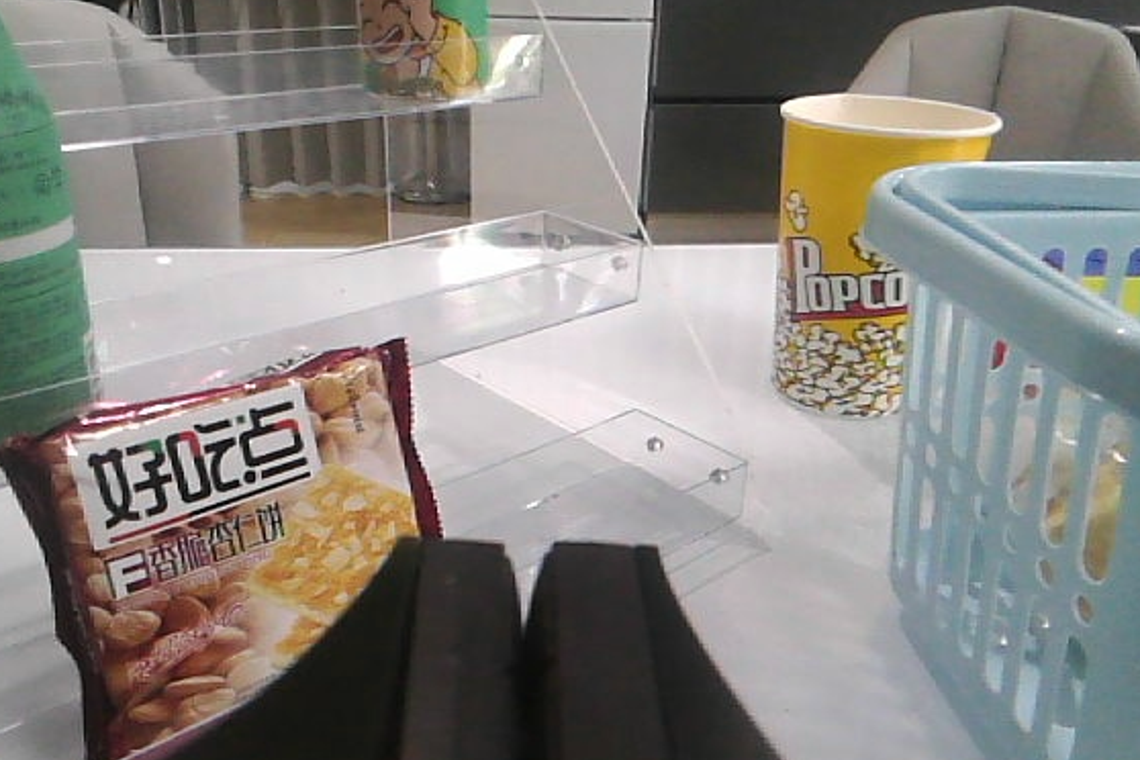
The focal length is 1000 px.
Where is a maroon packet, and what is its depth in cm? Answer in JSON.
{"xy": [211, 524], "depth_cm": 33.5}
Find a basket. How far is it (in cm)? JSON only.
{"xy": [1038, 491], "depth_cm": 31.0}
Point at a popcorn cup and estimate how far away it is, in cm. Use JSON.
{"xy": [842, 297], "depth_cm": 58.5}
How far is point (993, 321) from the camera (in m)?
0.288
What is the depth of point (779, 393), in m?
0.650
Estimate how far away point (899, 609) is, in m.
0.444
